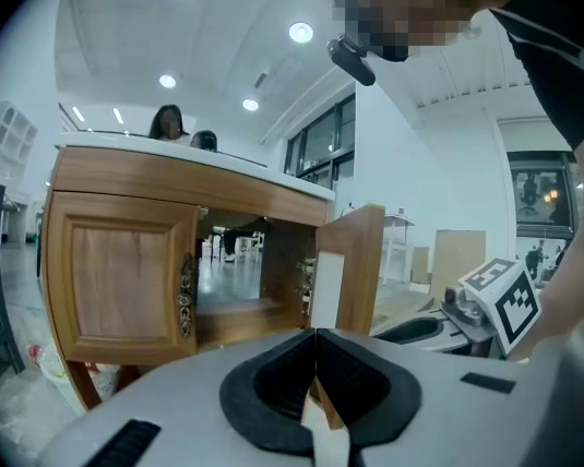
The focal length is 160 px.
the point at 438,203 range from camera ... 1.61m.
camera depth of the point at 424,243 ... 1.72m.
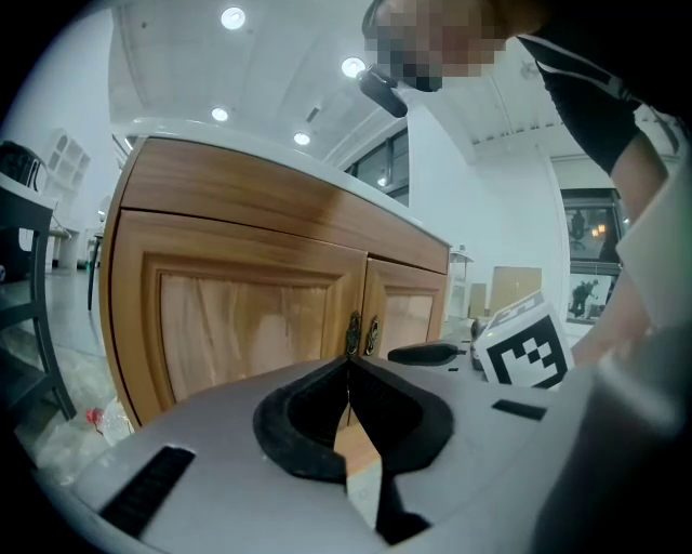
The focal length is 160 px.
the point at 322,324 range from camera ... 0.18m.
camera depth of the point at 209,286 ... 0.12m.
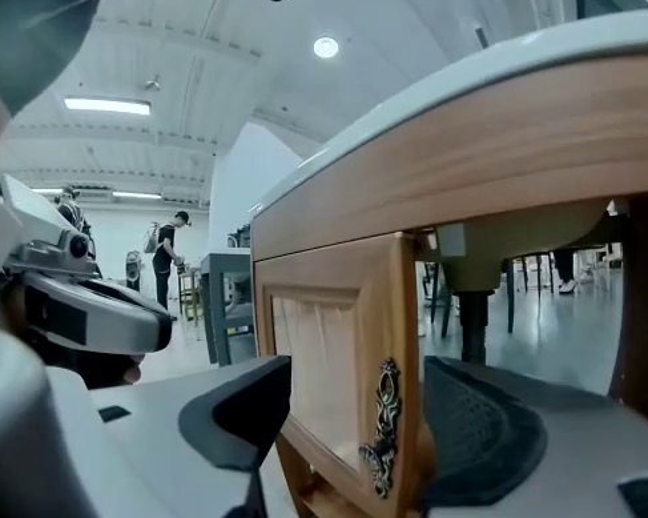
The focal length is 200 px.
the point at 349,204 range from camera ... 0.15m.
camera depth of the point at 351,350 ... 0.15m.
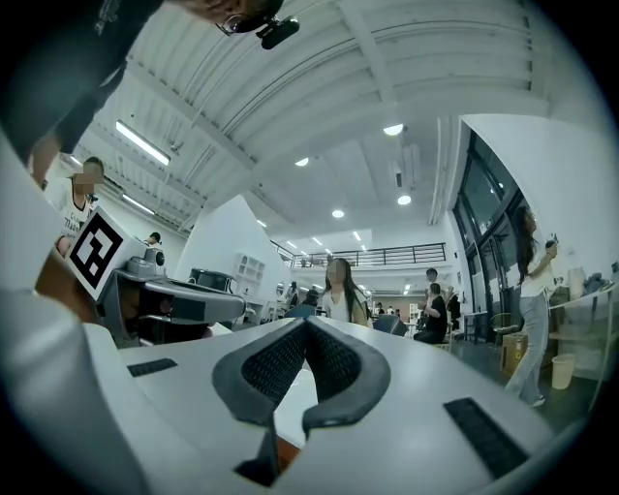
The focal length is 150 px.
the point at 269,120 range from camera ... 1.29m.
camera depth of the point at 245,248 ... 4.06m.
